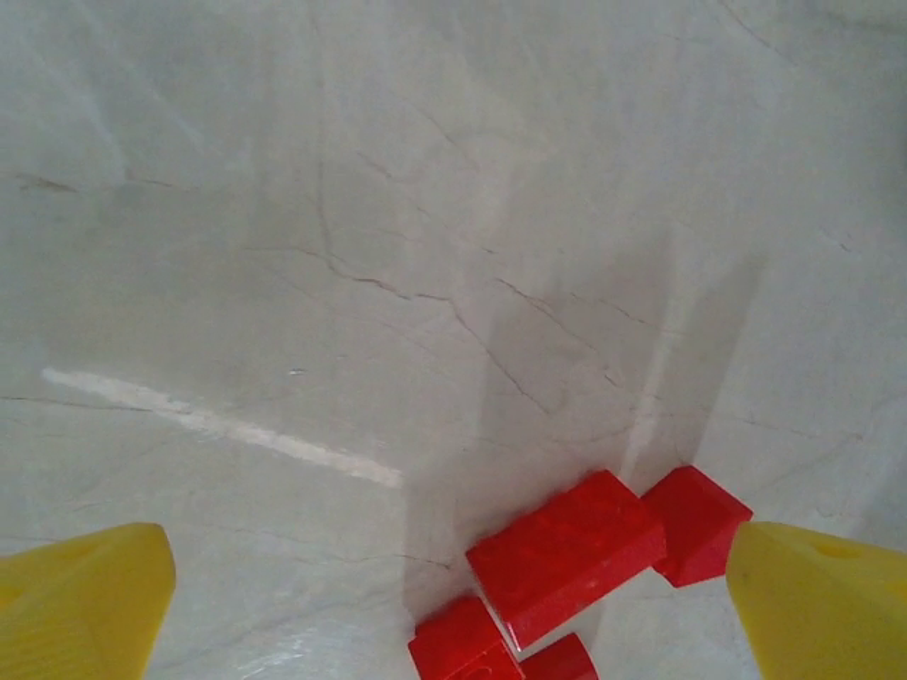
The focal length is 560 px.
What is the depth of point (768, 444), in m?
0.256
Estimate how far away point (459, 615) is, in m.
0.204
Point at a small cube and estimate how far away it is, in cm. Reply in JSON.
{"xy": [700, 516], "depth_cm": 21.6}
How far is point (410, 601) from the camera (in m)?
0.201
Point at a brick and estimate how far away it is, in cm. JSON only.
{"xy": [564, 553], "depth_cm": 18.9}
